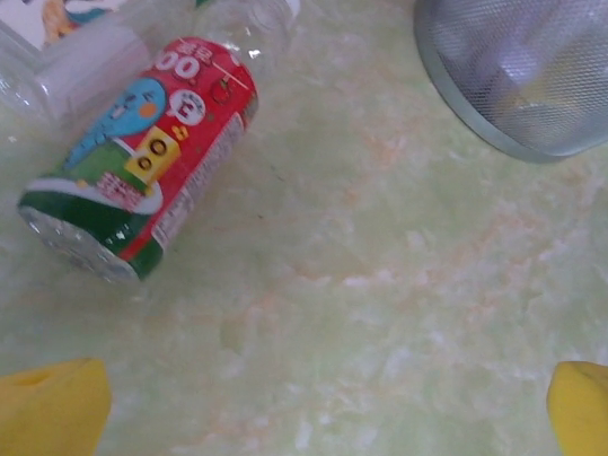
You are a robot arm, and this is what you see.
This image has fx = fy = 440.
Question: Tell me the distance from the viewpoint to the surface at (197, 72). (in mm)
Answer: Around 215 millimeters.

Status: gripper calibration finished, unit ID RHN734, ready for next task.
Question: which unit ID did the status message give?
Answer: RHN734

Question: Say how far the surface at (501, 262) is from the red-labelled bottle at (148, 166). (in mm)
Answer: Around 262 millimeters.

Question: between the surface at (463, 51) and the surface at (220, 157) which is further from camera
Answer: The surface at (463, 51).

Question: What distance separates the red-labelled bottle at (148, 166) from the camera (mm)?
Answer: Around 191 millimeters.

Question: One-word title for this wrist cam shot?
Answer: Tabletop

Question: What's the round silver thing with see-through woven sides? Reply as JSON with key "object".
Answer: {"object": "metal mesh container"}

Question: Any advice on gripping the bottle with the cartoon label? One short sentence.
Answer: Grip it gently around the middle so the plastic doesn't get crushed.

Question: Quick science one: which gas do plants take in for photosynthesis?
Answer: Carbon dioxide

